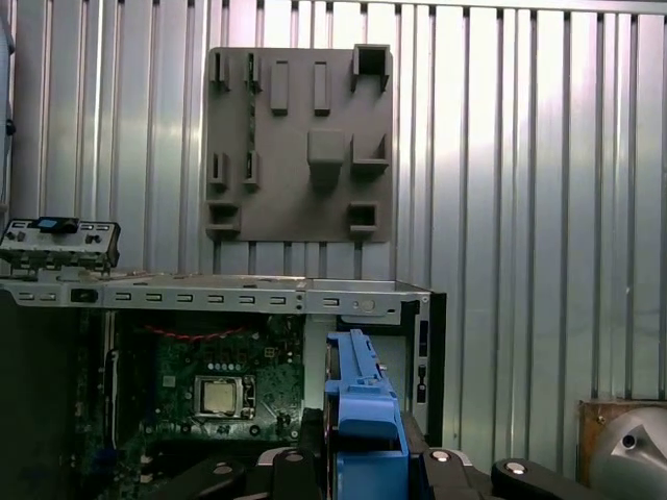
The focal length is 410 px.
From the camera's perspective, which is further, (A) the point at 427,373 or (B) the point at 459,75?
(B) the point at 459,75

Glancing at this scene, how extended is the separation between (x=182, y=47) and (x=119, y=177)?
0.542 feet

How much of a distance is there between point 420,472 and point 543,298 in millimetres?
426

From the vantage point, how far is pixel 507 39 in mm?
475

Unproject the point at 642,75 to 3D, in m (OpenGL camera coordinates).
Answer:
(0.363, 0.212, -0.480)

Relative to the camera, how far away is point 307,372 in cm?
30.8

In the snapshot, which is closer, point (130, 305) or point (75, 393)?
point (130, 305)

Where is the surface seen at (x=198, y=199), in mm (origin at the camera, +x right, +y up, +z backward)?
(-153, 63, -464)

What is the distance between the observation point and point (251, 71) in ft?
1.434

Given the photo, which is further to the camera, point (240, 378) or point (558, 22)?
point (558, 22)

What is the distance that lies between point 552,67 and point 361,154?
251 millimetres

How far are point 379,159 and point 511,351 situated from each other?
0.871 ft

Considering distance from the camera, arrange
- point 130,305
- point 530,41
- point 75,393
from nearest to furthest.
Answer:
point 130,305, point 75,393, point 530,41

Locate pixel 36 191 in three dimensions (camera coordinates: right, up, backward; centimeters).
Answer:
(-33.5, 7.2, -46.0)

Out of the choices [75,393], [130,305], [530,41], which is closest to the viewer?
[130,305]

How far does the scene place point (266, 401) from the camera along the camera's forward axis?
0.446 meters

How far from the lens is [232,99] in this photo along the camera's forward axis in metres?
0.456

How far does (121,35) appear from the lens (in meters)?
0.464

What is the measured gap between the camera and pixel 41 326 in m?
0.375

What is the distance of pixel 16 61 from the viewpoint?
0.461m

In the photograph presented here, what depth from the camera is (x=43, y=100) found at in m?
0.461

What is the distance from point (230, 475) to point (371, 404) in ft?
0.147

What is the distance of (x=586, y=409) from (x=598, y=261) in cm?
17.0
